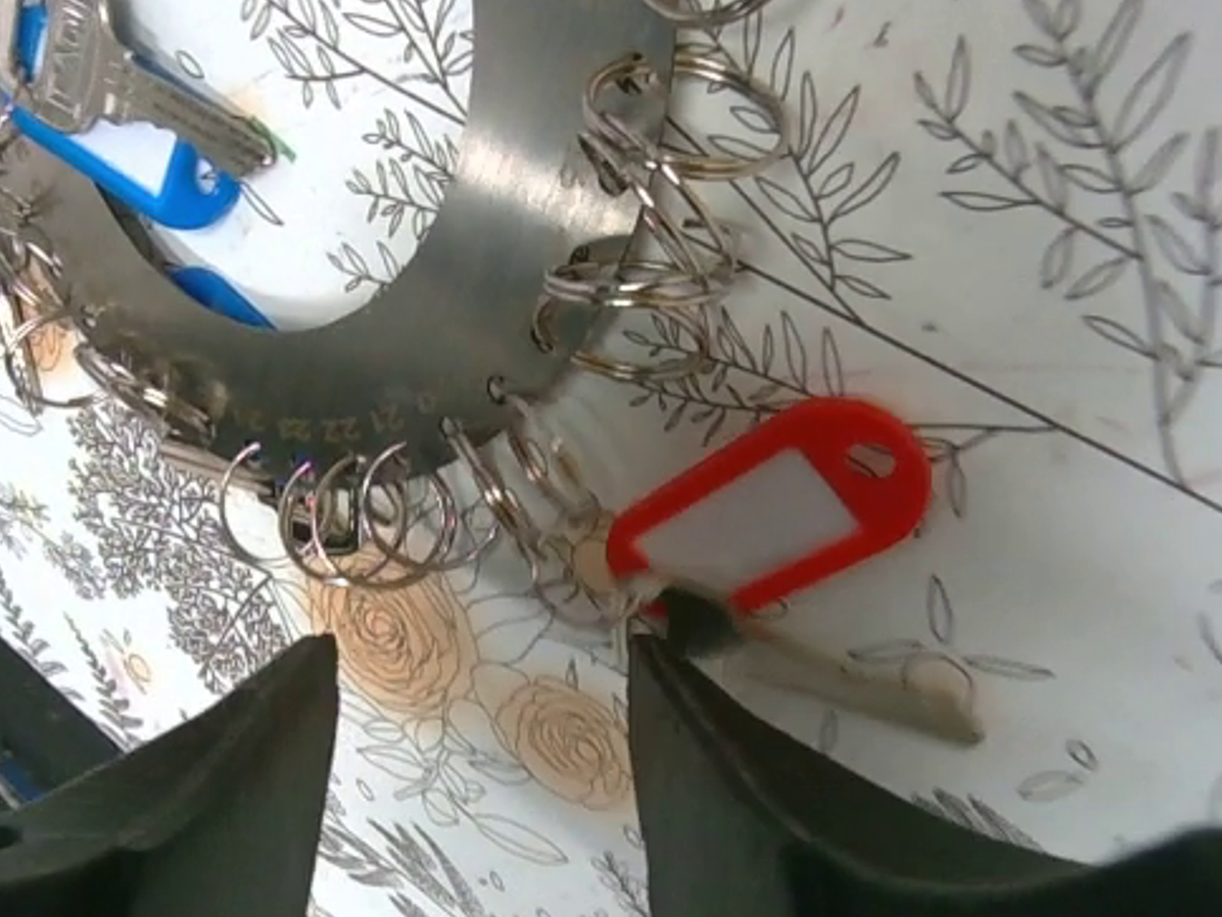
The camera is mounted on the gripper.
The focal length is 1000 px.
Q1. From the camera's view, which way should the red-tagged key @ (821, 491) not be slid if it is meant to get closer to the blue tag @ (175, 200) sideways: left or right?
Options: right | left
A1. right

Q2. If a zoomed-in crop is centered on the red-tagged key @ (821, 491) and I want it on the blue tag @ (175, 200) instead, which way do I slide the crop, right or left?
Options: right | left
A2. left

Q3. To crop the blue tag @ (175, 200) out of the photo while keeping the red-tagged key @ (821, 491), which edge should you trim from: top or bottom?
Options: bottom | top
A3. top

